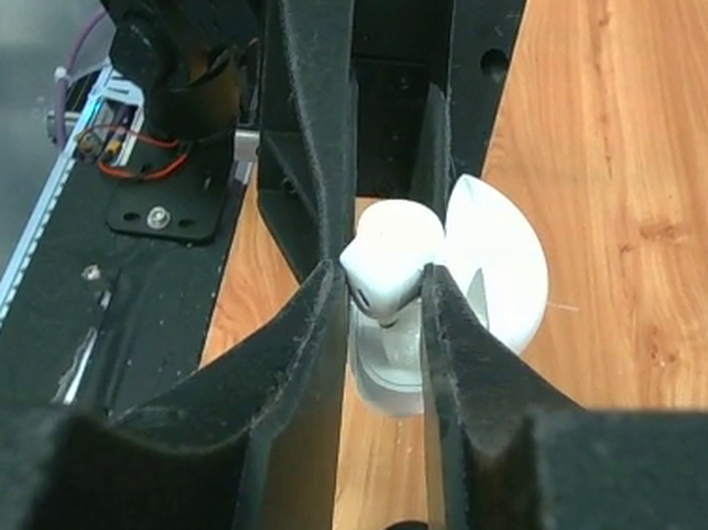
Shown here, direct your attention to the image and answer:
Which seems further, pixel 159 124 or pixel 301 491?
pixel 159 124

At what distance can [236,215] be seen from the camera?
1.590 ft

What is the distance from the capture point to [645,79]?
55.0 centimetres

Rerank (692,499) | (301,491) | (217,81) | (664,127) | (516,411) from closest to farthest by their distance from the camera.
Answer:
(692,499), (516,411), (301,491), (217,81), (664,127)

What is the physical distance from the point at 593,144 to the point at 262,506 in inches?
19.29

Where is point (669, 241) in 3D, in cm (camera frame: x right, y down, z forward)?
(21.3, -1.5, 47.6)

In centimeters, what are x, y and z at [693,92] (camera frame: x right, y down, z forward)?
(26.9, -13.6, 54.3)

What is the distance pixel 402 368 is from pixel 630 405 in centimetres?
31.5

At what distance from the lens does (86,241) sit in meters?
0.47

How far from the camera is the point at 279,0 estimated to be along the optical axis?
0.18 metres

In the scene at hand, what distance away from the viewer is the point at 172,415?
0.255 ft

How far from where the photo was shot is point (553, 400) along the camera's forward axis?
8.3 centimetres

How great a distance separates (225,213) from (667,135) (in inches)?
12.92

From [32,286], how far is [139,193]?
3.32 inches

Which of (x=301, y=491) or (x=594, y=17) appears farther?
(x=594, y=17)

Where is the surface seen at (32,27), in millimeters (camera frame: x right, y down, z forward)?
(-247, -184, 563)

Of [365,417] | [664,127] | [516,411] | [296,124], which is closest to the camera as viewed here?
[516,411]

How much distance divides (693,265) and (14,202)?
44.6 centimetres

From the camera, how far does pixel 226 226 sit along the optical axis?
478 millimetres

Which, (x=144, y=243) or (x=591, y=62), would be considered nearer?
(x=144, y=243)

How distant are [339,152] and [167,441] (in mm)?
122

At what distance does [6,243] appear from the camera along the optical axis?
0.47 metres

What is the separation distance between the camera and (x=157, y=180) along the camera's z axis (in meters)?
0.49
